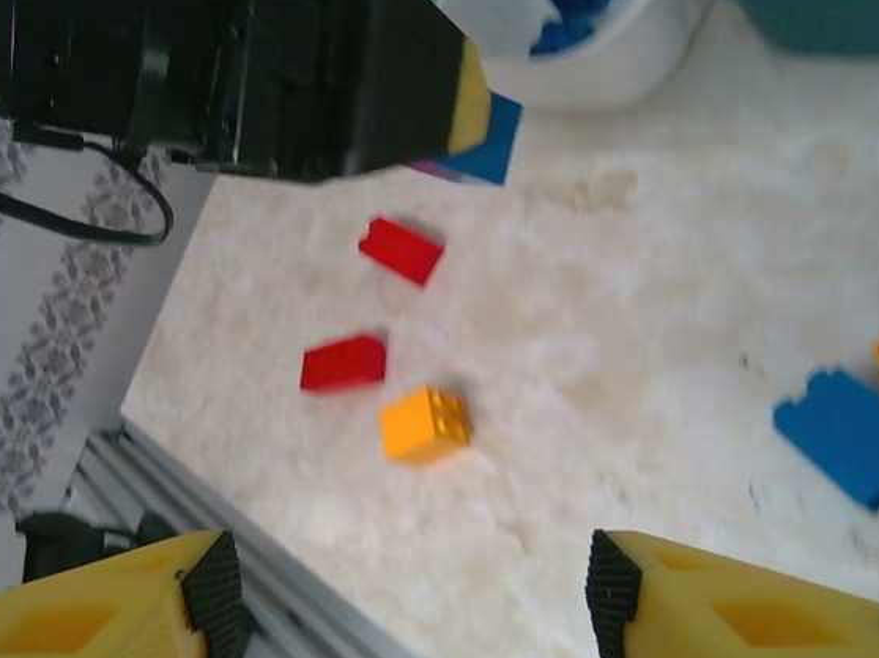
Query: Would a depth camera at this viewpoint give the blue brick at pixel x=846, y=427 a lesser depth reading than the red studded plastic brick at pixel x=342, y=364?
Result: yes
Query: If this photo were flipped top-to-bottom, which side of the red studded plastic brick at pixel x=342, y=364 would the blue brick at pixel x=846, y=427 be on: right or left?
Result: right
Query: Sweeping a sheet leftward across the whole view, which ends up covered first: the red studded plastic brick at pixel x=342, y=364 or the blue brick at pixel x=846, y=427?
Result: the blue brick
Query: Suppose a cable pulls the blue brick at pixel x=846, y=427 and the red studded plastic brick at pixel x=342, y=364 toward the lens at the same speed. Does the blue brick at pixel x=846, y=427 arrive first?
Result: yes
